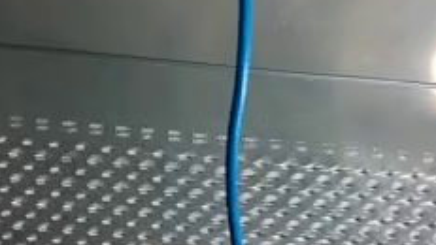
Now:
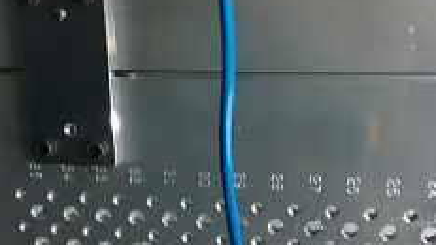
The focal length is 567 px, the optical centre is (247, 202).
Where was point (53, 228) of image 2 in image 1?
out of view
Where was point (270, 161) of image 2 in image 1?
[35, 108]
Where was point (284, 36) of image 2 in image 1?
[40, 22]
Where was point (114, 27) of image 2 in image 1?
out of view
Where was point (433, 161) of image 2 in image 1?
[143, 112]
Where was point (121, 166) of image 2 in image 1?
out of view
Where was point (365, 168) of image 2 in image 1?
[100, 116]
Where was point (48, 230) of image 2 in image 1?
out of view
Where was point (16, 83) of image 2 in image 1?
out of view
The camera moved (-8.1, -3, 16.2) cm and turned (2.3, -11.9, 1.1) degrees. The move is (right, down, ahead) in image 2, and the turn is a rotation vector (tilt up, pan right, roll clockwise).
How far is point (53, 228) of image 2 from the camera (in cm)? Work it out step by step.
Match in image 1: out of view, so can't triangulate
Depth ≈ 33.6 cm
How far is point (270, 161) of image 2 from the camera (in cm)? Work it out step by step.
Match in image 1: (35, 108)
Lens distortion: small
Without the rotation = (35, 108) rotated by (-2.3, 11.9, -1.1) degrees = (161, 138)
Disparity in x = 161 − 270 = -109 px
Pixels from centre = 161 − 247 = -86 px
Depth = (focal length × move right − pixels from centre × move ahead) ÷ disparity = (567 × (-8.1) − (-86) × 16.2) ÷ (-109) = (-4592.7 − (-1393.2)) ÷ (-109) = -3199.5 ÷ (-109) = 29.4 cm
